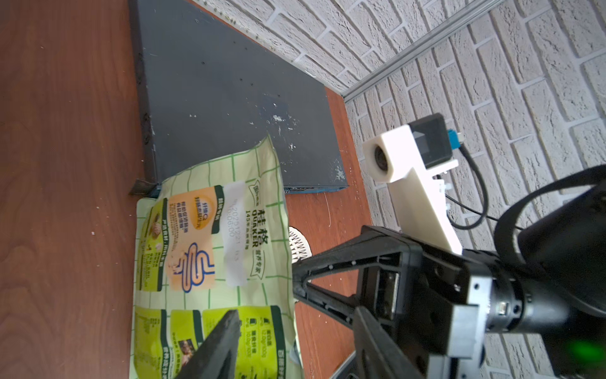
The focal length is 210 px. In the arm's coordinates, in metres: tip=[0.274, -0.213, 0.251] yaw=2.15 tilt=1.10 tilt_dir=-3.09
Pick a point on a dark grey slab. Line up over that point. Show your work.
Dark grey slab: at (222, 92)
Going straight down, the gripper lands at: (219, 308)
Gap right in the image ≈ 0.014 m
Gap up in the image ≈ 0.282 m
Image right, in the arm's axes = (cos(yaw), sin(yaw)) = (cos(2.15), sin(2.15)) = (-0.547, 0.837)
Image up, in the arm's axes = (-sin(yaw), cos(yaw)) = (-0.837, -0.547)
Move = gap right × image right + gap up × image up = 0.014 × (-0.547, 0.837) + 0.282 × (-0.837, -0.547) = (-0.244, -0.143) m
Goal = tip + move = (0.274, -0.213) + (-0.244, -0.143) = (0.030, -0.356) m
Length of the move = √((-0.244)² + (-0.143)²) = 0.283 m
Lined up before moving (within 0.02 m)? 0.283 ≥ 0.02, so no
